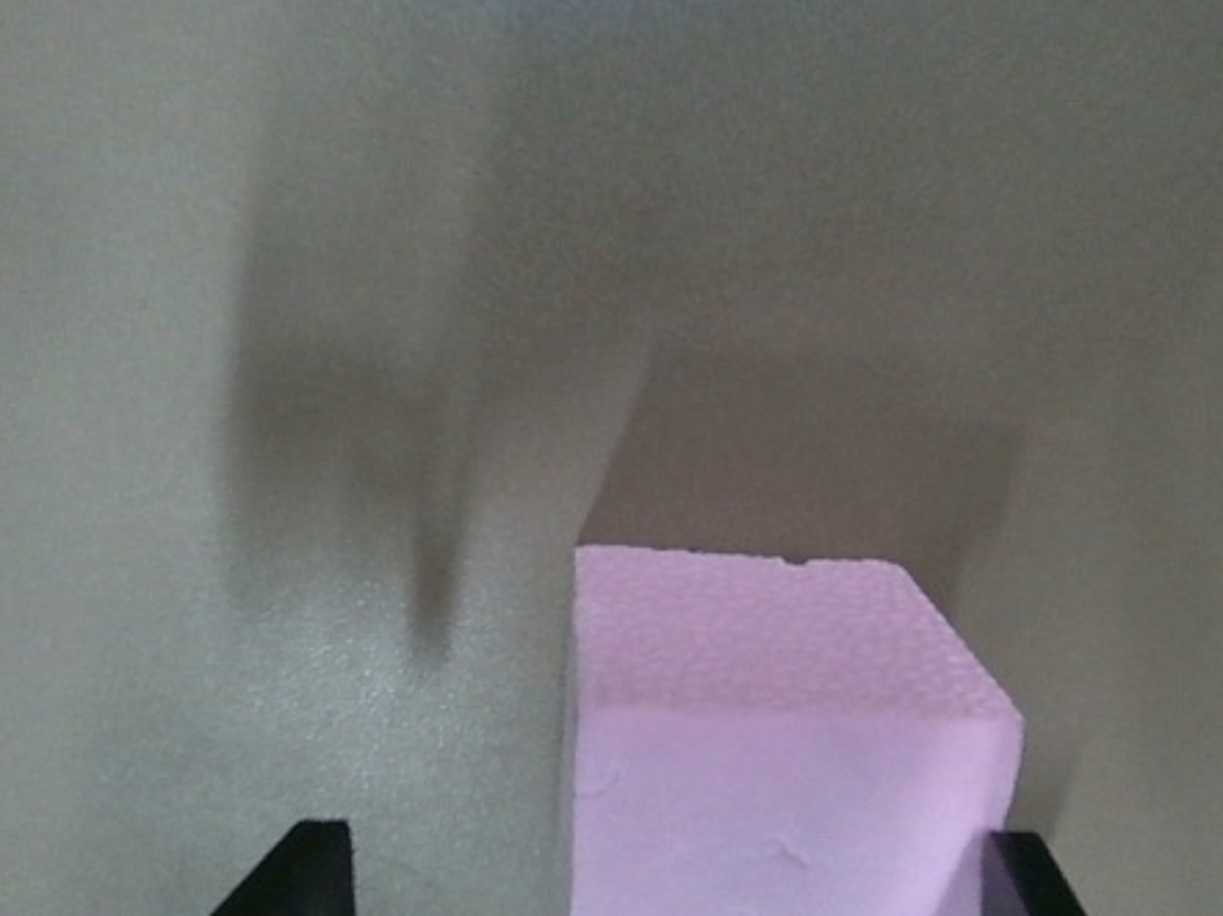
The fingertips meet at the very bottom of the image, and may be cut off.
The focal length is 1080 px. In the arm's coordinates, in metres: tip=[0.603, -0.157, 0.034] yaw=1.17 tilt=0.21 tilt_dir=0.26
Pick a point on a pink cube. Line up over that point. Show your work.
Pink cube: pixel (767, 859)
Spot straight below the gripper: (669, 887)
Offset right in the picture ≈ 0.013 m
Offset up in the picture ≈ 0.014 m
Picture right, in the arm's axes = (cos(yaw), sin(yaw)) = (cos(1.17), sin(1.17)) = (0.390, 0.921)
Picture up, in the arm's axes = (-sin(yaw), cos(yaw)) = (-0.921, 0.390)
Move = offset right × picture right + offset up × picture up = 0.013 × (0.390, 0.921) + 0.014 × (-0.921, 0.390) = (-0.008, 0.017) m
New position = tip + move = (0.603, -0.157) + (-0.008, 0.017) = (0.595, -0.140) m
Length of the move = √((-0.008)² + 0.017²) = 0.019 m
Lined up to begin with (within 0.02 m)? 0.019 < 0.02, so yes
